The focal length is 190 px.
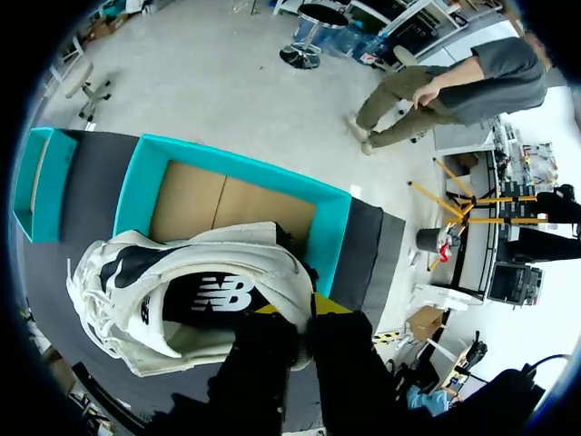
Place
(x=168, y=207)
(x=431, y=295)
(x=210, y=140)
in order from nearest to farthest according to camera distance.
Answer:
(x=168, y=207), (x=210, y=140), (x=431, y=295)

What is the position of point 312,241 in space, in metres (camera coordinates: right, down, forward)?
(0.017, 0.038, 0.406)

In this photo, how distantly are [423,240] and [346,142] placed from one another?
3.711 ft

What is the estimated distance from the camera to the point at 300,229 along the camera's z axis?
1.399 ft

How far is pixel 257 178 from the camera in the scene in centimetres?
33.4

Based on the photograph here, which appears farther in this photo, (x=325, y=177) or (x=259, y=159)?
(x=325, y=177)

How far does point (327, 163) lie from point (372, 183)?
1.382 feet

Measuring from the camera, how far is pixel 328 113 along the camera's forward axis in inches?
51.81

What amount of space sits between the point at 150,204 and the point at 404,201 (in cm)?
177.8

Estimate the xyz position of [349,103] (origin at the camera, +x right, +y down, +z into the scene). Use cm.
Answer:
(39.1, -104.5, 138.8)

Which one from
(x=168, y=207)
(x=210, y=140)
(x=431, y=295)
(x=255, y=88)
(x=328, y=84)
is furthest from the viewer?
(x=431, y=295)

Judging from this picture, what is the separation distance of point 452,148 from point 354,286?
221.2 centimetres

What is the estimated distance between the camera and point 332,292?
463mm

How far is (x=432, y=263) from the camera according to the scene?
5.725 feet

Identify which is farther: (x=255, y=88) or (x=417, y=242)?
(x=417, y=242)

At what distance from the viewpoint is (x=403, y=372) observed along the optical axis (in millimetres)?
1587

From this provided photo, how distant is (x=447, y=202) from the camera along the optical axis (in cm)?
185.1

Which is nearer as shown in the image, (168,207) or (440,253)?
(168,207)

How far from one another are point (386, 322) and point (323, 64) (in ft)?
8.236

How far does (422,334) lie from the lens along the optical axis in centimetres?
143.6

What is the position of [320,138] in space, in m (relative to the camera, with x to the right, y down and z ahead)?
(0.110, -0.620, 1.294)

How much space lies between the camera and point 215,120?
1045 mm

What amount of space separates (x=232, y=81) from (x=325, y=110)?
765mm
